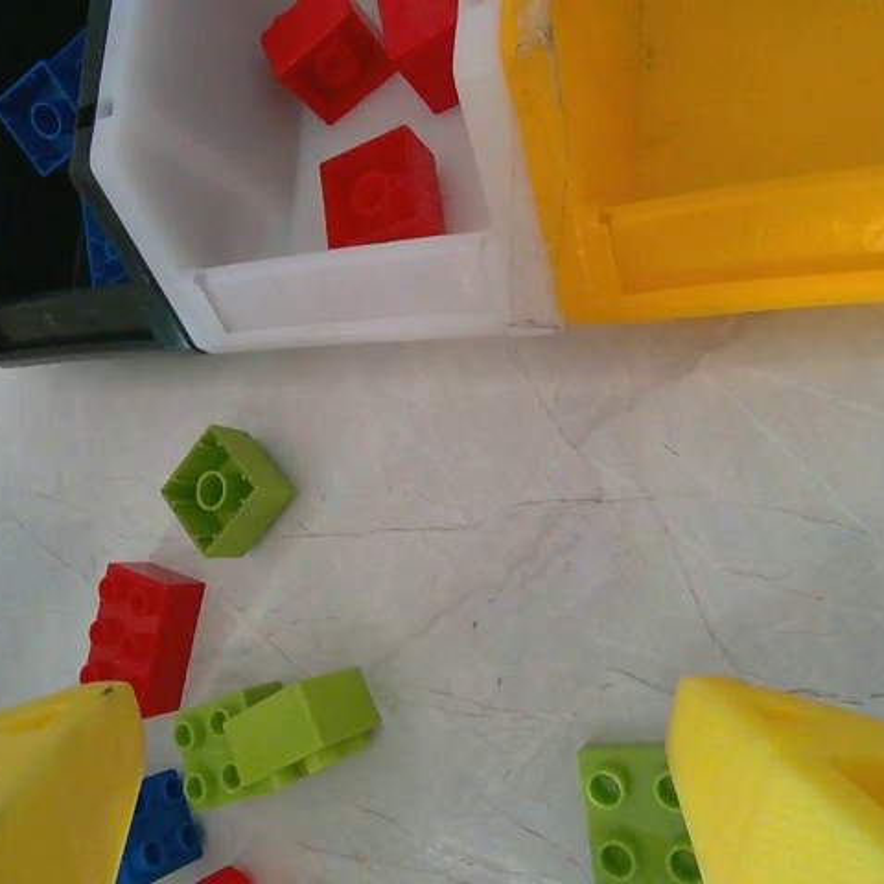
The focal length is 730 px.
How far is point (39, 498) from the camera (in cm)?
31.8
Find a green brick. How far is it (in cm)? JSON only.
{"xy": [225, 492], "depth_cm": 23.6}
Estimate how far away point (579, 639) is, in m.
0.196
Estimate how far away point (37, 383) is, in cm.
32.9
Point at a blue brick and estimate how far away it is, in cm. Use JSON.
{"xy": [34, 109], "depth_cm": 28.3}
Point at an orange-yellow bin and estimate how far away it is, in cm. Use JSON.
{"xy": [737, 155], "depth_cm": 18.6}
